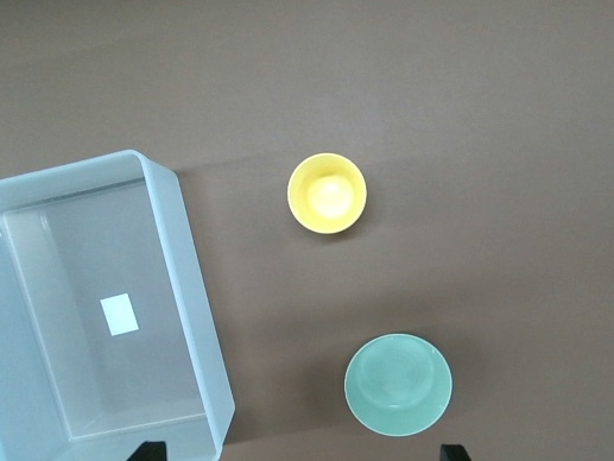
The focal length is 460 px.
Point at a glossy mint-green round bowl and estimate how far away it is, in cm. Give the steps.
Position in the image: (398, 379)
Edges: (345, 384), (451, 384)
Span in the image = 451 - 345 = 106 px
True span ≈ 12.5 cm
Depth = focal length × true span / span in the image = 460 × 12.5 / 106 = 54.2 cm
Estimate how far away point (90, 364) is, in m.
0.568
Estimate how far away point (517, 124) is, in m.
0.501
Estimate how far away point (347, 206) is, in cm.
51.7
